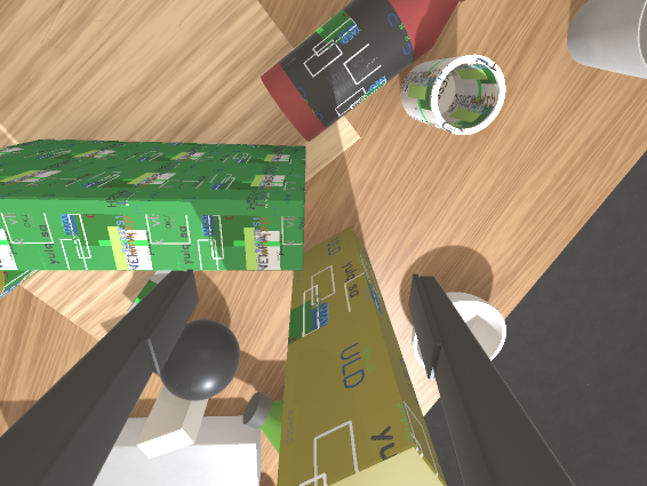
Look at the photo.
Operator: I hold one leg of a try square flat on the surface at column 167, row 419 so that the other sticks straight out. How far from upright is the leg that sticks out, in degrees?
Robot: ~90 degrees
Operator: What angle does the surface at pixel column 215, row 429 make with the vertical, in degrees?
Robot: ~0 degrees
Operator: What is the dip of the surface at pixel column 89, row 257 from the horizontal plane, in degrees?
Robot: ~0 degrees
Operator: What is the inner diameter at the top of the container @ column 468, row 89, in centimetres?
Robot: ~4 cm
